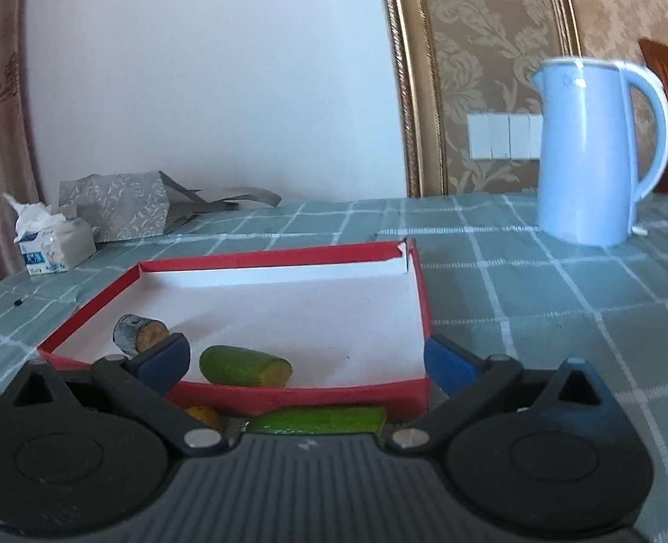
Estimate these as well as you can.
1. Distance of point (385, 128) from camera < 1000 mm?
yes
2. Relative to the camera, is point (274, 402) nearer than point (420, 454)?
no
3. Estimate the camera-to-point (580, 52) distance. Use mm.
The camera is 496 mm from point (580, 52).
